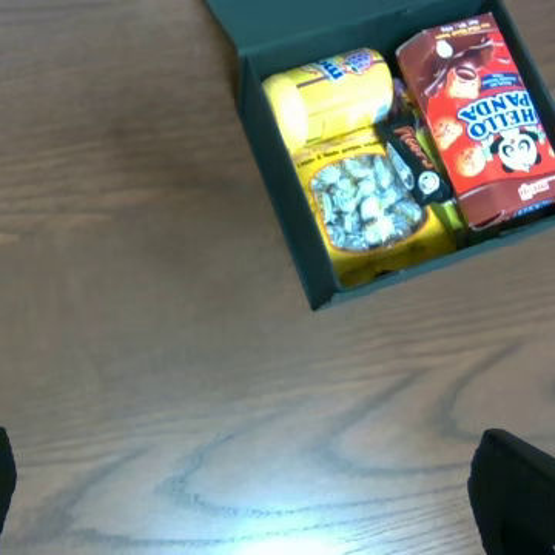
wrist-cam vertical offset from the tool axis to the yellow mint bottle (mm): 33 up
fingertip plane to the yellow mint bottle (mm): 304
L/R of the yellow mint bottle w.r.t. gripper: right
